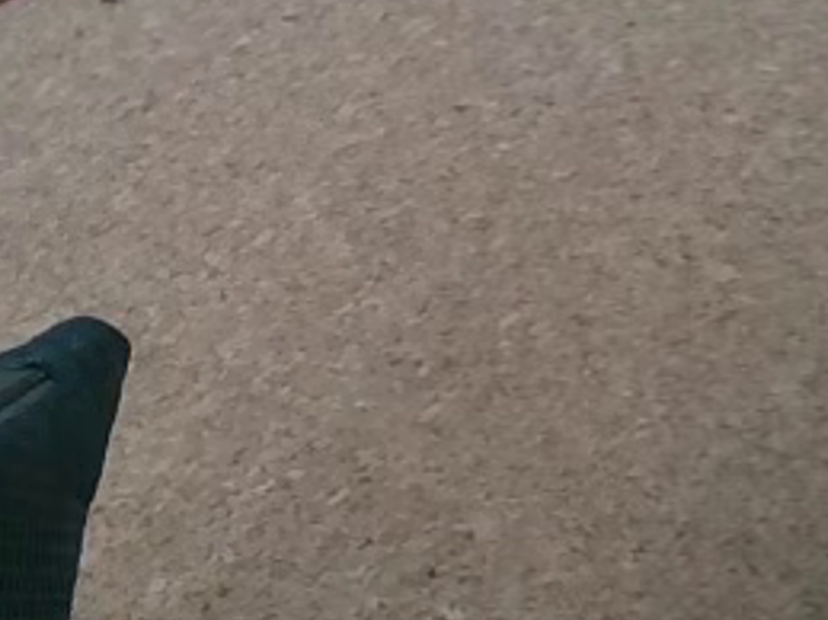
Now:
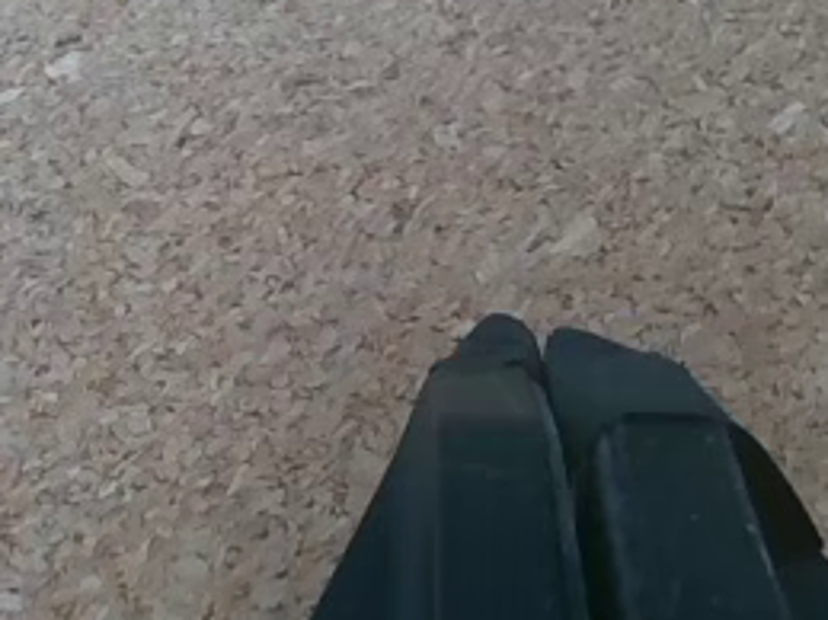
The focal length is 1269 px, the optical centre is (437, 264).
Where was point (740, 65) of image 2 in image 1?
out of view
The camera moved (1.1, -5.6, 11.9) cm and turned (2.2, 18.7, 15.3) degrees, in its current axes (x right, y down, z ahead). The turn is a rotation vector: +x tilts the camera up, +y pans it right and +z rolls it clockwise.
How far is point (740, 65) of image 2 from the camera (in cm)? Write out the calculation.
Same point in image 1: out of view, so can't triangulate
Depth by eye ≈ 13.0 cm
